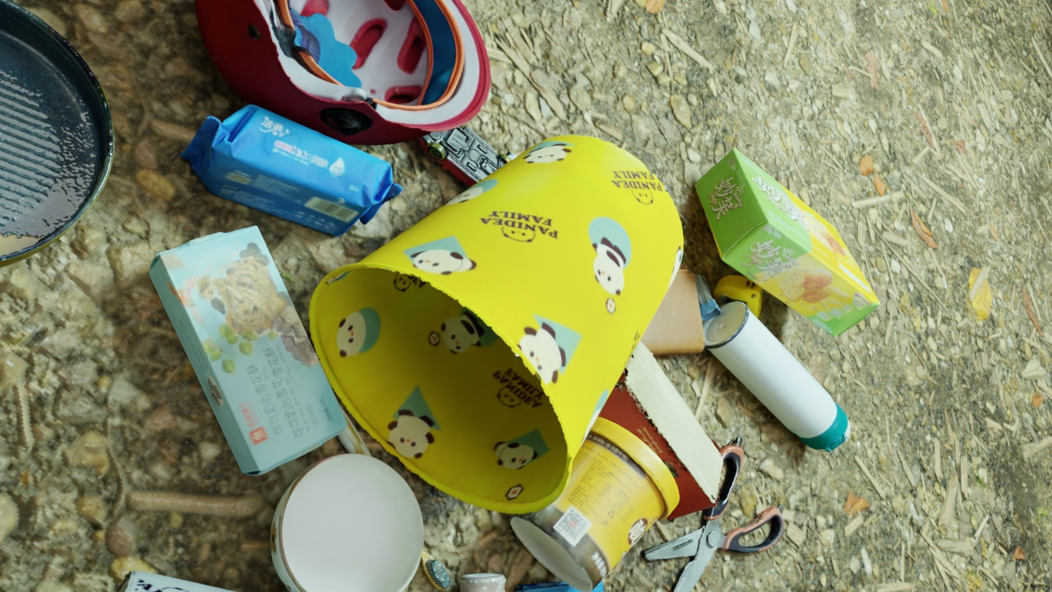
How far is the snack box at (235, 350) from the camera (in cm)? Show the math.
Edges: (195, 239), (299, 457)
Physical size across the line of sight ≈ 18.2 cm
Size in the image = sqrt((299 - 195)^2 + (457 - 239)^2) = 242 px
Focal length ≈ 750 px
Distance from the camera = focal length * physical size / size in the image = 750 * 18.2 / 242 = 56.4 cm
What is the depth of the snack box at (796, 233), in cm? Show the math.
Edges: (699, 179), (868, 314)
Physical size across the line of sight ≈ 26.0 cm
Size in the image = sqrt((868 - 699)^2 + (314 - 179)^2) = 216 px
Distance from the camera = focal length * physical size / size in the image = 750 * 26.0 / 216 = 90.3 cm
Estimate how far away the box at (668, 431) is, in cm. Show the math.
Edges: (620, 375), (710, 508)
Physical size across the line of sight ≈ 15.8 cm
Size in the image = sqrt((710 - 620)^2 + (508 - 375)^2) = 161 px
Distance from the camera = focal length * physical size / size in the image = 750 * 15.8 / 161 = 73.6 cm
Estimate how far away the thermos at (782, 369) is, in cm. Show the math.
Edges: (703, 304), (837, 447)
Physical size across the line of sight ≈ 23.2 cm
Size in the image = sqrt((837 - 703)^2 + (447 - 304)^2) = 196 px
Distance from the camera = focal length * physical size / size in the image = 750 * 23.2 / 196 = 88.8 cm
